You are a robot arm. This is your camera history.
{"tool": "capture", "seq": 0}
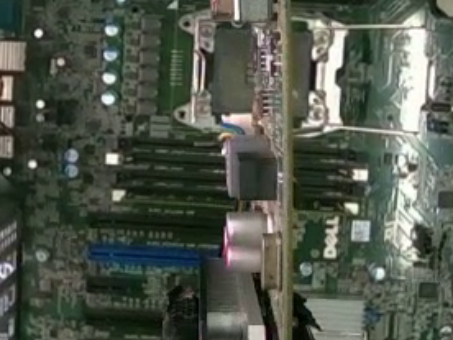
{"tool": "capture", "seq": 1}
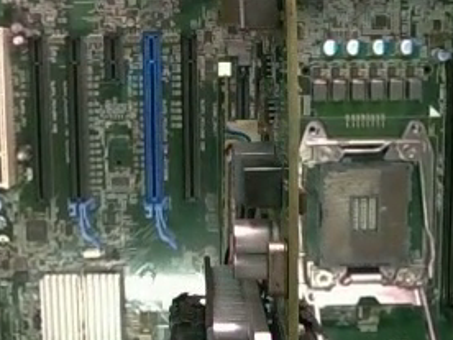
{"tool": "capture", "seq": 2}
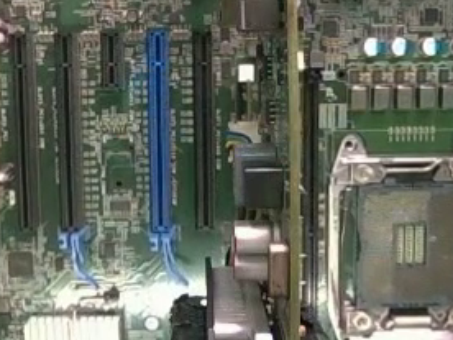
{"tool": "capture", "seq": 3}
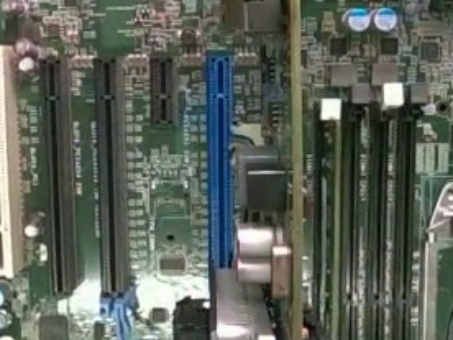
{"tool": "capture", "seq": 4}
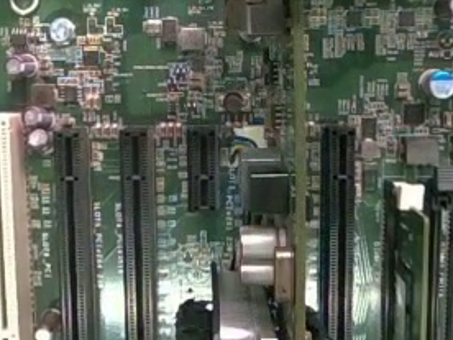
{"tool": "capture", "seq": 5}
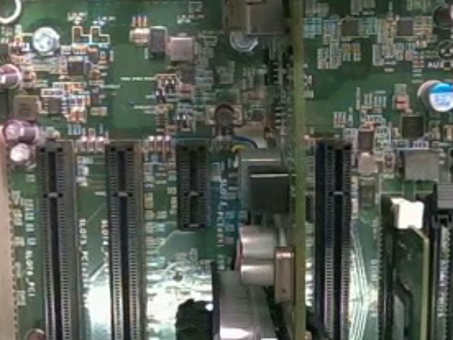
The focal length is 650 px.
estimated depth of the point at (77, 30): 18.7 cm
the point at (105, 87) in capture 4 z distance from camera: 19.9 cm
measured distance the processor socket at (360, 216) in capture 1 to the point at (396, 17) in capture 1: 11.0 cm
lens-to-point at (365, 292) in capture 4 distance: 20.7 cm
